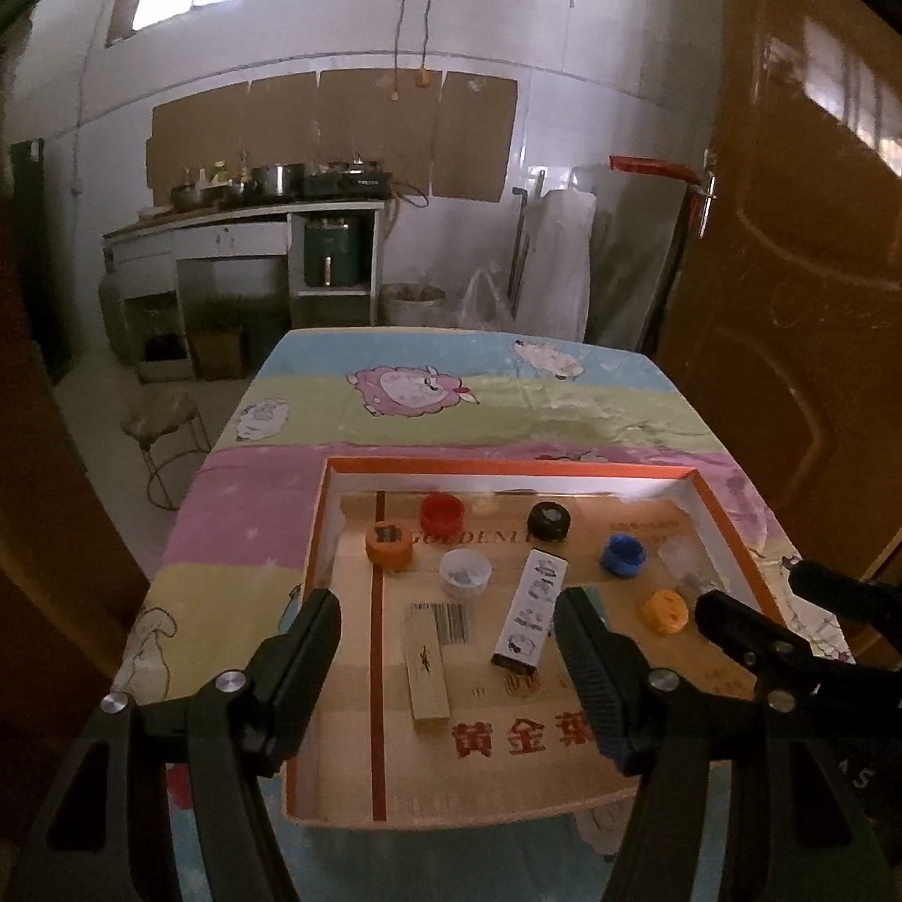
(1) Moving the shallow orange-rimmed box seen at (515, 753) toward the orange cap seen at (387, 540): up or down, as seen in the picture?
(A) up
(B) down
Solution: A
(2) Is the width of the orange cap seen at (387, 540) under 1.4 centimeters?
(A) No
(B) Yes
Solution: A
